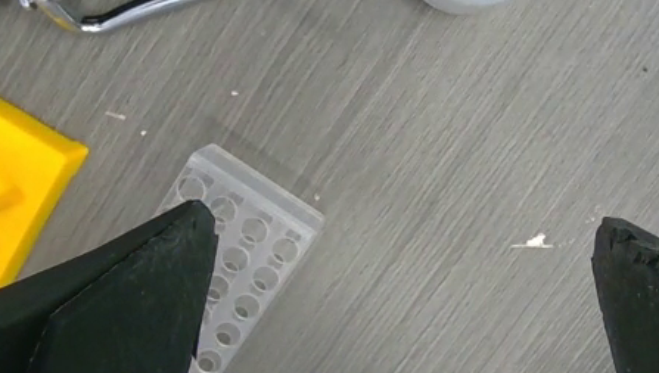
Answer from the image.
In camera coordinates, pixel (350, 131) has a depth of 35.4 centimetres.
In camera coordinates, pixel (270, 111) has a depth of 35.7 centimetres.
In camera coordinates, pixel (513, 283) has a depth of 36.2 centimetres.
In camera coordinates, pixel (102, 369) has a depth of 10.2 centimetres.
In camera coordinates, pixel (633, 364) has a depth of 11.7 centimetres.
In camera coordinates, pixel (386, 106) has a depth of 34.9 centimetres.
